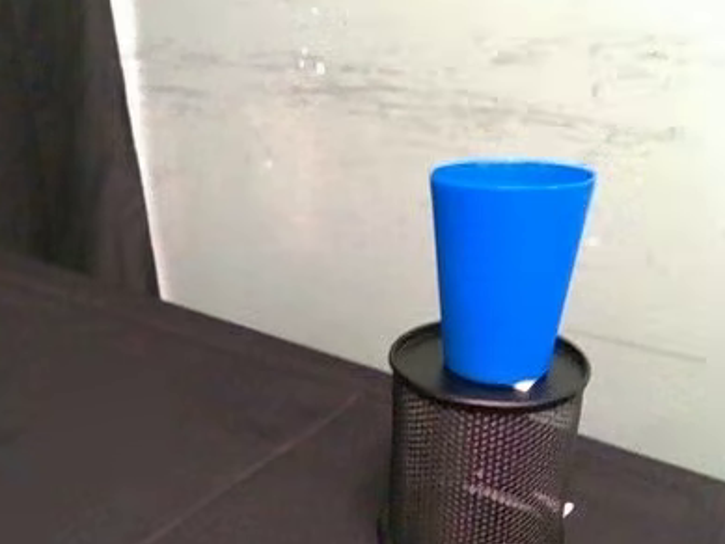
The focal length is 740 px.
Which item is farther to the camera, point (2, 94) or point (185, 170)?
point (185, 170)

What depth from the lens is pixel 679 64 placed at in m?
0.624

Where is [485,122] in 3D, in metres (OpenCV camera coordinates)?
(0.116, -0.143, 0.737)

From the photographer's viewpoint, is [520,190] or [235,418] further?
[235,418]

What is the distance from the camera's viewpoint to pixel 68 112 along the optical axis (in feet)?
3.005

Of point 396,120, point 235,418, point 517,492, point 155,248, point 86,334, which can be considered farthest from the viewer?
point 155,248

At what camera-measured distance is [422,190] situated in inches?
31.47

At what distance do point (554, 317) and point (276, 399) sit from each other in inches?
9.45

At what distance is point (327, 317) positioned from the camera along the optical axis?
3.067 feet

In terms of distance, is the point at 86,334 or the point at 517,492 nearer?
the point at 517,492

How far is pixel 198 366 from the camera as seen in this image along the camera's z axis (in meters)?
0.532

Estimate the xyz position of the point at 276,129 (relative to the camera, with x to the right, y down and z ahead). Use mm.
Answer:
(-105, -171, 901)

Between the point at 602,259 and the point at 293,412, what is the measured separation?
0.365 m

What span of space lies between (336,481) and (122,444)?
0.135 m

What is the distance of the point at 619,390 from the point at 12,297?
0.585 meters

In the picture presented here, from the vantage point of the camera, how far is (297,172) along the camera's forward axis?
0.900 meters

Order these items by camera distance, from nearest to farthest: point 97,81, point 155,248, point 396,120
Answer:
point 396,120
point 97,81
point 155,248

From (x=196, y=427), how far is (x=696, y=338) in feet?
1.483

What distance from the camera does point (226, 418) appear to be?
460mm

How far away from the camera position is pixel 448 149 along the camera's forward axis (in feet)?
2.521

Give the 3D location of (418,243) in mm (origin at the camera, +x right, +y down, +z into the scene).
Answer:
(59, -30, 820)

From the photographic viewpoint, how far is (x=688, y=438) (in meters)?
0.696

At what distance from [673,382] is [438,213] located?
48.7 centimetres
